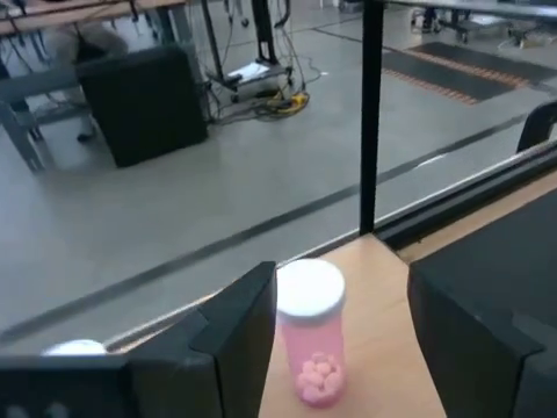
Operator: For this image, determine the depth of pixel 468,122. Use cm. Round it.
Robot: Estimated at 220 cm.
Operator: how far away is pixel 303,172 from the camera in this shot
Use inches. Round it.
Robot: Estimated at 79 in.
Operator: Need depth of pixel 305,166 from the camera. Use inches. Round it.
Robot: Estimated at 81 in.
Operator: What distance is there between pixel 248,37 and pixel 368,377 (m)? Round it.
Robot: Just about 4.15 m.
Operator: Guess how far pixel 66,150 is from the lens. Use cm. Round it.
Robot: The depth is 266 cm.
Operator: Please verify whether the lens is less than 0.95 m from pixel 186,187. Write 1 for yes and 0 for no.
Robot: 0
